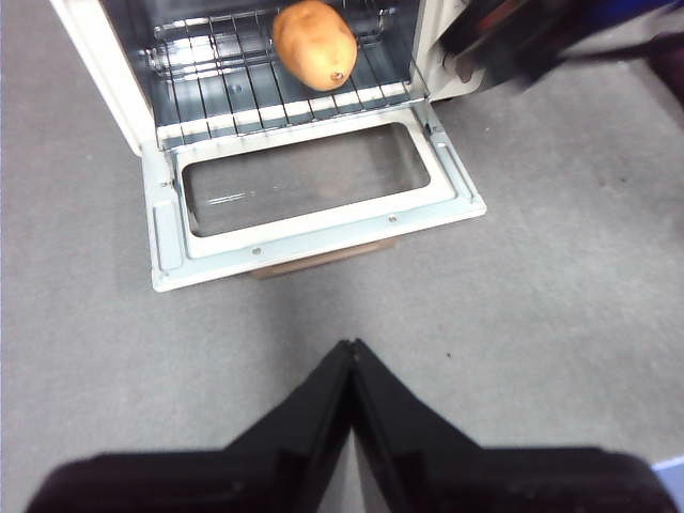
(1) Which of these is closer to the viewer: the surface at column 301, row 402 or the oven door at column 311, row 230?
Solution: the surface at column 301, row 402
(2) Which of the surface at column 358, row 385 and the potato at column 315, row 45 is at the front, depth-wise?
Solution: the surface at column 358, row 385
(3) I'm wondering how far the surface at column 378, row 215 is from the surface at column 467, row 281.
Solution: 10.5 centimeters
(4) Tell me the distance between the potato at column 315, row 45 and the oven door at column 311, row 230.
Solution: 15.5 centimeters
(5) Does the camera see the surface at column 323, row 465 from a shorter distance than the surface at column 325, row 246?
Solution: yes
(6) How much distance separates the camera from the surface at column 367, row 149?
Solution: 52.1 centimeters
